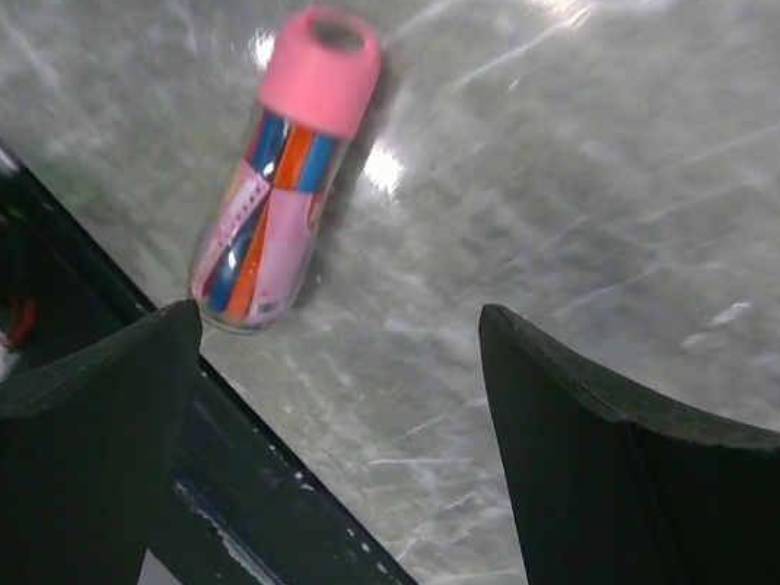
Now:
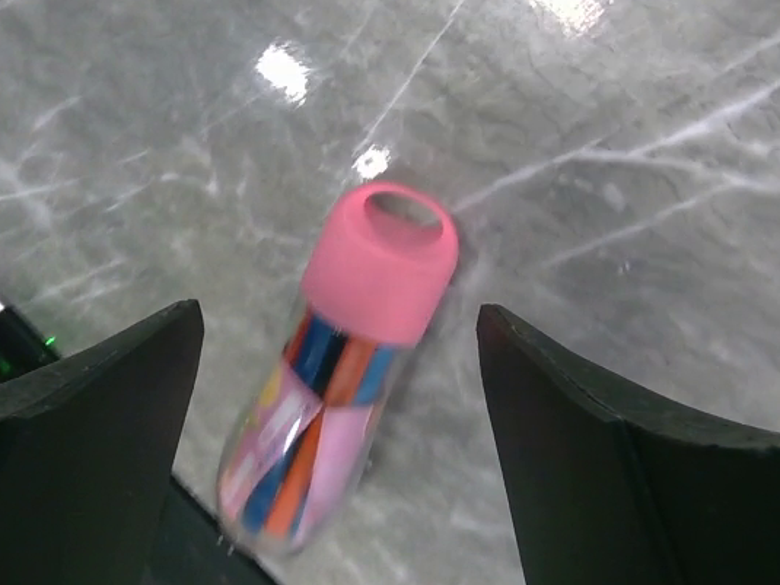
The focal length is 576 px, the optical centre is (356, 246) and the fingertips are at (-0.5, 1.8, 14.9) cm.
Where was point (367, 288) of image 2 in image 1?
[307, 81]
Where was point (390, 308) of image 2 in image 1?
[326, 100]
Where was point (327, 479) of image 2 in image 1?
[275, 258]
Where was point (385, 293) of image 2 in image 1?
[318, 86]
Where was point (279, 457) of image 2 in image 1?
[236, 235]
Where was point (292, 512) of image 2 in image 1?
[248, 291]
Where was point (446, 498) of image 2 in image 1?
[382, 305]
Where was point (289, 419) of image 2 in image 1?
[244, 201]
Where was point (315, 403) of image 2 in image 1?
[264, 185]
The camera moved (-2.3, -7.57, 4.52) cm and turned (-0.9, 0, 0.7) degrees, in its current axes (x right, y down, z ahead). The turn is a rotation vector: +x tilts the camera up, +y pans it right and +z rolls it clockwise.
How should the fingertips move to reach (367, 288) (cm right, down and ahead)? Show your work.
Match in image 1: (307, 81)
Lens distortion: small
Corrected for the turn = (307, 81) rotated by (0.9, 0, -0.7) degrees = (305, 72)
Parallax in y = 72 - 288 = -216 px
Pixels from centre = 72 - 246 = -174 px
Depth = (focal length * move down - pixels from centre * move ahead) / parallax = (576 * (-7.57) - (-174) * 4.52) / (-216) = (-4360.32 - (-786.48)) / (-216) = -3573.84 / (-216) = 16.5 cm
Right of the camera = (x - centre x) * depth / focal length = (367 - 356) * 16.5 / 576 = 0.3 cm
Down from the camera = (y - centre y) * depth / focal length = (288 - 246) * 16.5 / 576 = 1.2 cm
From the fingertips = (right, down, depth) - fingertips = (0.3, 1.2, 16.5) - (-0.5, 1.8, 14.9) = (0.8, -0.6, 1.6) cm
Would closing now pinch that exact spot? no
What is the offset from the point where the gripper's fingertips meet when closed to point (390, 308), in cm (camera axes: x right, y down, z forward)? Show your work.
Match in image 1: (326, 100)
Lens distortion: small
Corrected for the turn = (326, 100) rotated by (0.9, 0, -0.7) degrees = (324, 91)
Parallax in y = 91 - 308 = -217 px
Pixels from centre = 91 - 246 = -155 px
Depth = (focal length * move down - pixels from centre * move ahead) / parallax = (576 * (-7.57) - (-155) * 4.52) / (-217) = (-4360.32 - (-700.6)) / (-217) = -3659.72 / (-217) = 16.9 cm
Right of the camera = (x - centre x) * depth / focal length = (390 - 356) * 16.9 / 576 = 1.0 cm
Down from the camera = (y - centre y) * depth / focal length = (308 - 246) * 16.9 / 576 = 1.8 cm
From the fingertips = (right, down, depth) - fingertips = (1.0, 1.8, 16.9) - (-0.5, 1.8, 14.9) = (1.5, 0.0, 2.0) cm
Would closing now pinch that exact spot? maybe
